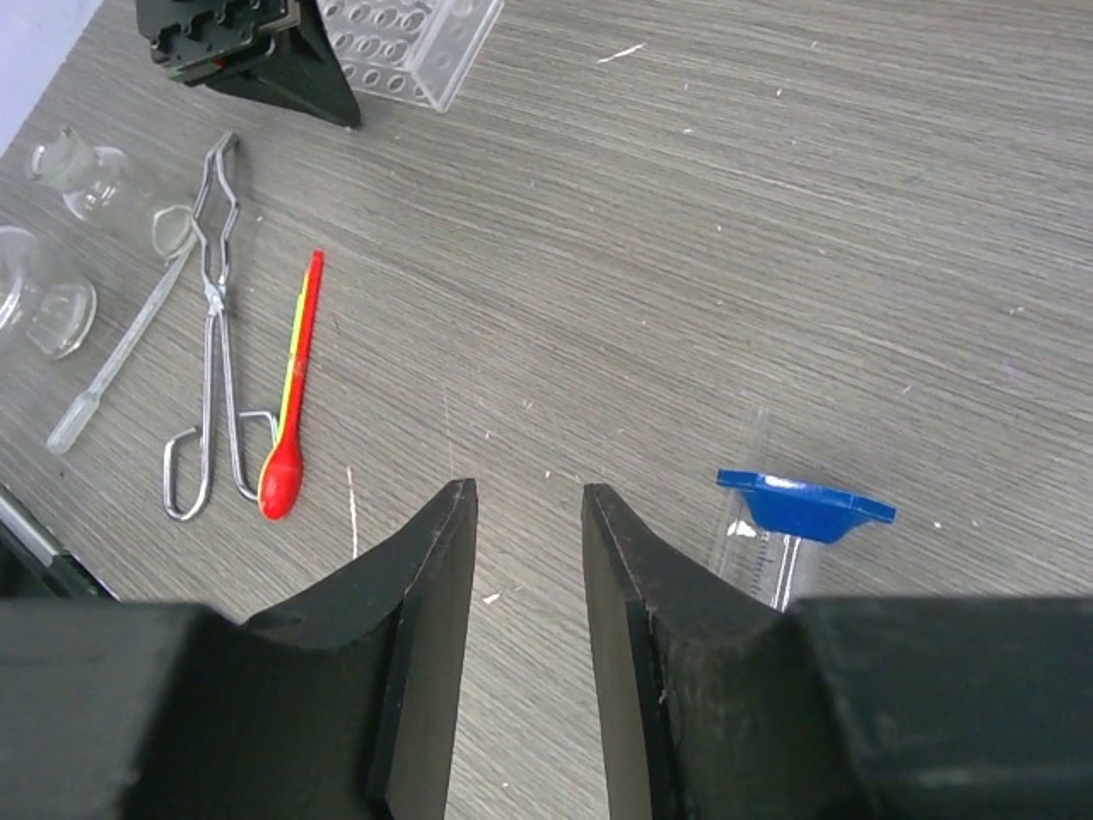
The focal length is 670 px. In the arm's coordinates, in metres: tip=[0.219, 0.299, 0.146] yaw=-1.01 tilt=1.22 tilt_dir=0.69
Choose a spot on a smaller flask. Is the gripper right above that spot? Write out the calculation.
Smaller flask: at (111, 192)
Spot straight below the gripper: (643, 562)
Error right in the picture ≈ -0.267 m
Error up in the picture ≈ 0.199 m
Picture right, in the arm's axes = (cos(yaw), sin(yaw)) = (cos(-1.01), sin(-1.01)) = (0.532, -0.847)
Picture up, in the arm's axes = (-sin(yaw), cos(yaw)) = (0.847, 0.532)
Move = error right · picture right + error up · picture up = -0.267 · (0.532, -0.847) + 0.199 · (0.847, 0.532) = (0.027, 0.332) m
New position = tip + move = (0.219, 0.299) + (0.027, 0.332) = (0.246, 0.631) m
Length of the move = √(0.027² + 0.332²) = 0.333 m
Lined up (within 0.02 m)? 0.333 ≥ 0.02, so no
